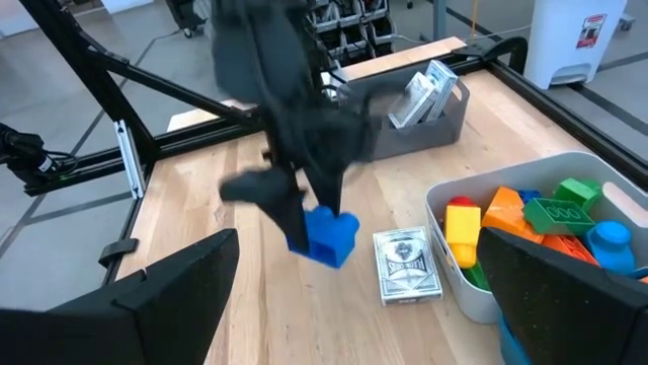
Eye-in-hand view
Prompt: State the distance between the gripper fingertips and the white printed packet at column 405, row 266. Measure in centimeters.
Response: 29.2 cm

